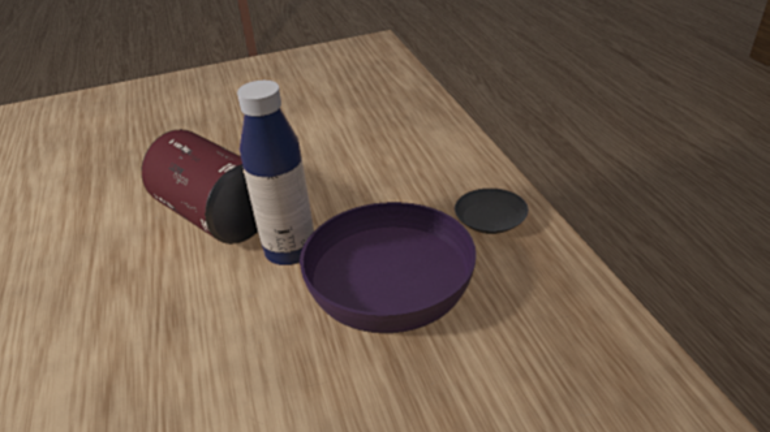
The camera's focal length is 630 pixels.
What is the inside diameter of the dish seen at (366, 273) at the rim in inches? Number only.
5.2

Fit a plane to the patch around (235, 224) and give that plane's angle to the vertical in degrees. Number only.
0

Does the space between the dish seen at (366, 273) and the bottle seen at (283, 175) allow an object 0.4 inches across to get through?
No.

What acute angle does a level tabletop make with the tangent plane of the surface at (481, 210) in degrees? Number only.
0

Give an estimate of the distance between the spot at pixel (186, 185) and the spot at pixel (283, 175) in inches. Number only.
4.0

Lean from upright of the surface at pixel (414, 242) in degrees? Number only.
90

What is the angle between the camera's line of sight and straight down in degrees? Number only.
54

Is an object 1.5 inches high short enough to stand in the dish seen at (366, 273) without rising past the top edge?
No.

